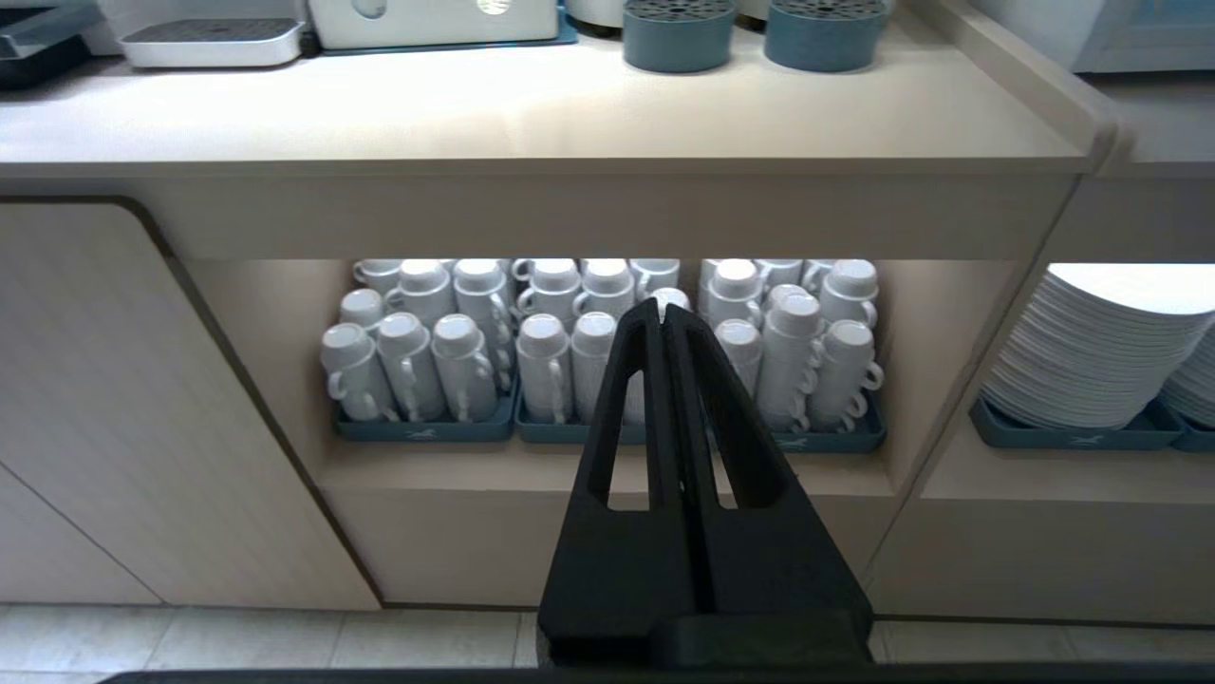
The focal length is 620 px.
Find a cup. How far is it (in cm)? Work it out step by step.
Position in the image: (406, 359)
Edge pixels: (397, 314), (421, 421)
Size in pixels = √((421 - 397)² + (421 - 314)²) = 110 px
Physical size ≈ 16.4 cm
Depth = focal length × physical size / size in pixels = 620 × 16.4 / 110 = 92.4 cm
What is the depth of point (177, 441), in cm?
78.9
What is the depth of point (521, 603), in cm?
112.5
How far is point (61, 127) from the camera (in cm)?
58.7
